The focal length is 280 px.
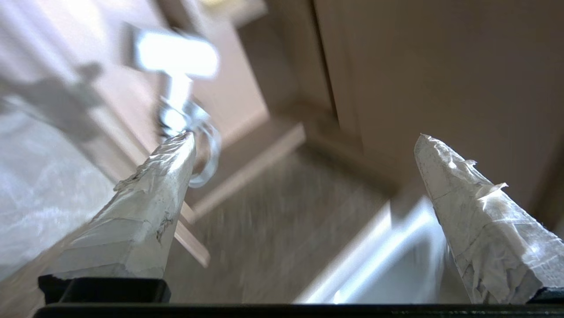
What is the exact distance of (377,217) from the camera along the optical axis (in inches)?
22.79

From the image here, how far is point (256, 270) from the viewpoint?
1.805ft

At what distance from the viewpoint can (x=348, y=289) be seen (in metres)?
0.527

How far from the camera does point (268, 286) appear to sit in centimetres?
52.4

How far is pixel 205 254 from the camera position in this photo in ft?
1.935

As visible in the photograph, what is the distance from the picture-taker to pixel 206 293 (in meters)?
0.532

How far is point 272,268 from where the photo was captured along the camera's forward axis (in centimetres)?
54.8

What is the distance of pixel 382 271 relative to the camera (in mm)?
571

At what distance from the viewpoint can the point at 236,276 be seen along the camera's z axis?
1.795ft
